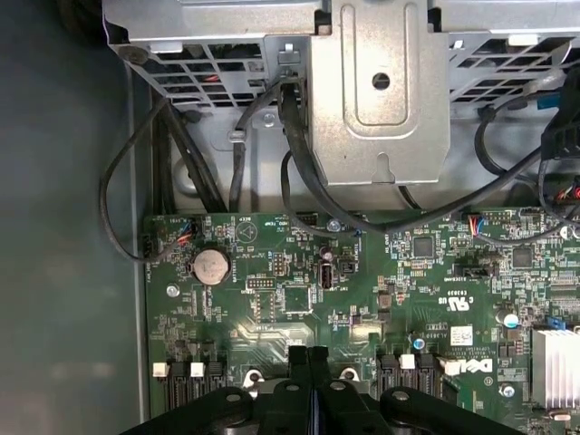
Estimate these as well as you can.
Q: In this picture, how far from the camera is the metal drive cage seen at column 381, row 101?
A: 4.9 in
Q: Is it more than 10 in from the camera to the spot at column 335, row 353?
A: No
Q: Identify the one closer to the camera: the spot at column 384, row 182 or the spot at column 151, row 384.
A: The spot at column 384, row 182
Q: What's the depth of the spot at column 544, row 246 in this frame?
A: 8.2 in
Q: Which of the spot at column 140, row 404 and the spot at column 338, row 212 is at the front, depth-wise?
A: The spot at column 338, row 212
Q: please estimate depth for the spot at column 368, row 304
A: 8.2 in
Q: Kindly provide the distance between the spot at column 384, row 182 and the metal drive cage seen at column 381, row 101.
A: 1.1 in
